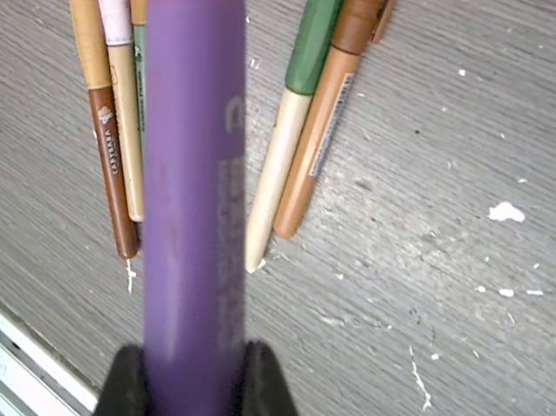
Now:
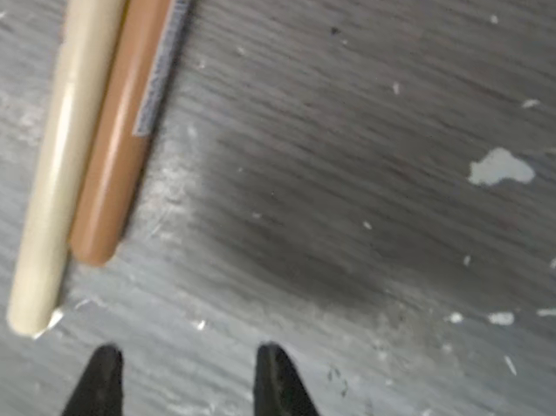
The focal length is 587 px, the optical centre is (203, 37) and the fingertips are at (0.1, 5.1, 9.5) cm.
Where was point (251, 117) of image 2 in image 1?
[371, 170]
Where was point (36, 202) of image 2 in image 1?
[257, 203]
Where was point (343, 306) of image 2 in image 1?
[418, 275]
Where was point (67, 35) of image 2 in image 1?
[279, 124]
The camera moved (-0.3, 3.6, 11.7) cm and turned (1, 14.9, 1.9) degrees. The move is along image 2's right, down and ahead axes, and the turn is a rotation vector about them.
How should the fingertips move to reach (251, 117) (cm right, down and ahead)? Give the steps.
Match in image 1: (371, 170)
Lens distortion: small, but non-square pixels can throw off triangulation
Depth ≈ 11.9 cm
Right of the camera = (x - centre x) * depth / focal length = (251 - 203) * 11.9 / 587 = 1.0 cm
Down from the camera = (y - centre y) * depth / focal length = (117 - 37) * 11.9 / 587 = 1.6 cm
From the fingertips = (right, down, depth) - fingertips = (1.0, 1.6, 11.9) - (0.1, 5.1, 9.5) = (0.9, -3.5, 2.4) cm
Between the fingers? no
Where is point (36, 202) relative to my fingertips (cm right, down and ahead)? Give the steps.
Match in image 1: (257, 203)
Lens distortion: small
Without the rotation = (257, 203) rotated by (-1, -14.9, -1.9) degrees = (109, 216)
Disparity in x = 109 - 36 = 73 px
Pixels from centre = 109 - 203 = -94 px
Depth = (focal length * move right - pixels from centre * move ahead) / disparity = (587 * (-0.3) - (-94) * 11.7) / 73 = (-176.1 - (-1099.8)) / 73 = 923.7 / 73 = 12.7 cm
Right of the camera ≈ -3.6 cm
Down from the camera ≈ 3.3 cm
From the fingertips = (right, down, depth) - fingertips = (-3.6, 3.3, 12.7) - (0.1, 5.1, 9.5) = (-3.7, -1.8, 3.2) cm
Between the fingers? no
